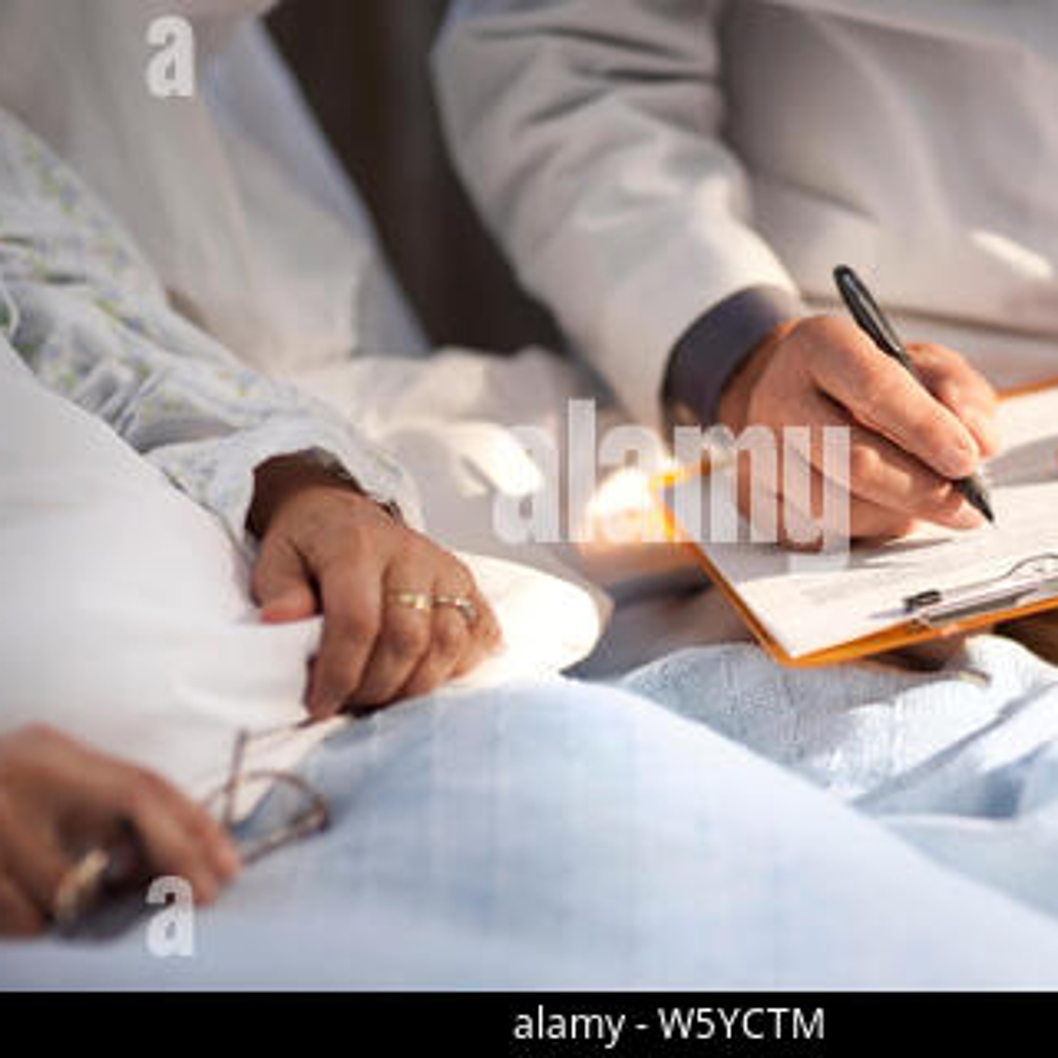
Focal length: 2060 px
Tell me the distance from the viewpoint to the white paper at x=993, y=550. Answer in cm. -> 90.5
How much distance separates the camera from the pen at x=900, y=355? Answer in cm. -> 94.4
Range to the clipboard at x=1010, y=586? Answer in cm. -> 87.1
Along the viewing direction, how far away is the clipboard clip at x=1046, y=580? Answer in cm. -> 87.4
